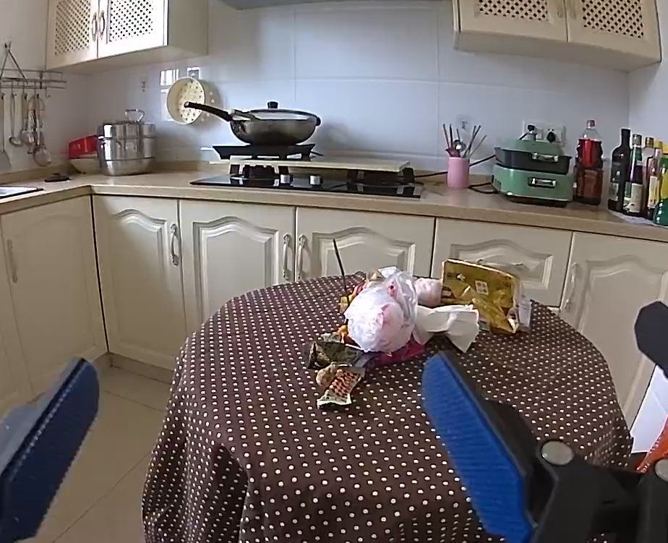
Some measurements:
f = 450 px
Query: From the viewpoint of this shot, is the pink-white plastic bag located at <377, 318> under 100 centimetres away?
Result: yes
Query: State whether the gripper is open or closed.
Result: The gripper is open.
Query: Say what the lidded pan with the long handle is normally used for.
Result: Cooking food
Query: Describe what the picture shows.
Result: A gripper with blue pads faces a round table with a polka-dot tablecloth holding a plastic bag, tissue and food wrappers, in a kitchen with cream cabinets and a stove.
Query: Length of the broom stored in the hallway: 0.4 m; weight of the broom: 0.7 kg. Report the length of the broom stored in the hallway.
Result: The broom stored in the hallway is 0.4 m long.
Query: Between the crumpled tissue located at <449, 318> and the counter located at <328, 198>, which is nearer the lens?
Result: the crumpled tissue
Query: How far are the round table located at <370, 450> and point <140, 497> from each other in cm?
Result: 101.5 centimetres
